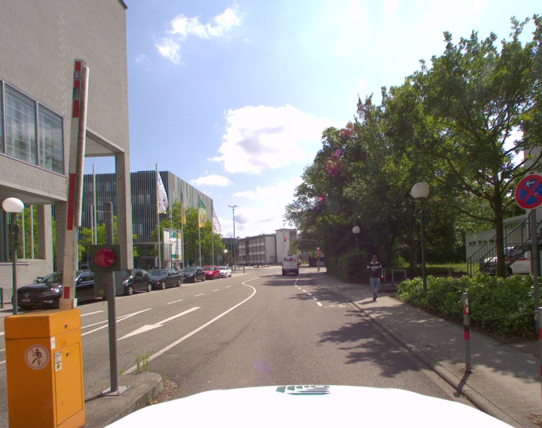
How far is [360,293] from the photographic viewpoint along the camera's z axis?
14.3 meters

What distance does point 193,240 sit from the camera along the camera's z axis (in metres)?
61.6

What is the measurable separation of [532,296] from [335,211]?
22584 millimetres

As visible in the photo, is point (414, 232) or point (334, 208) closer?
point (414, 232)

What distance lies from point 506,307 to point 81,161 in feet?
23.2

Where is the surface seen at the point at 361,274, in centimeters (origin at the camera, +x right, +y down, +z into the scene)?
(625, 411, 2166)

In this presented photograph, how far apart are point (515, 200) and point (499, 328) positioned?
92.3 inches

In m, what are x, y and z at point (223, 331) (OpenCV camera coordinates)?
(-1.06, 2.63, 7.28)

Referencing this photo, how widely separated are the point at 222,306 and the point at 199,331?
446 centimetres

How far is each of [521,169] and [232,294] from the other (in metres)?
12.8

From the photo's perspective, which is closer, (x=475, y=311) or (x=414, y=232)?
(x=475, y=311)

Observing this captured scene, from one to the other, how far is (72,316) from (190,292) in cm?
1709

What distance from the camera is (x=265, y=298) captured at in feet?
46.1

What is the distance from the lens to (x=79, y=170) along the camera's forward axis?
326 cm

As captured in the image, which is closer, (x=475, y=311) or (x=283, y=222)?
(x=475, y=311)

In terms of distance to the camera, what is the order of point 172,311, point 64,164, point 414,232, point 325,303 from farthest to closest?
1. point 414,232
2. point 325,303
3. point 172,311
4. point 64,164

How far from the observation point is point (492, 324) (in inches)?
225

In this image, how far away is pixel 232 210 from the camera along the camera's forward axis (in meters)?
76.1

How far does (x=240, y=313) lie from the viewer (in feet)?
32.8

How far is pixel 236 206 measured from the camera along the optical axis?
247ft

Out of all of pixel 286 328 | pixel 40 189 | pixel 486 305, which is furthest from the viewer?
pixel 40 189

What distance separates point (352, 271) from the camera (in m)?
22.1

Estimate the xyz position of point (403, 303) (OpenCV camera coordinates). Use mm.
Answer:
(4415, 2922, 10268)
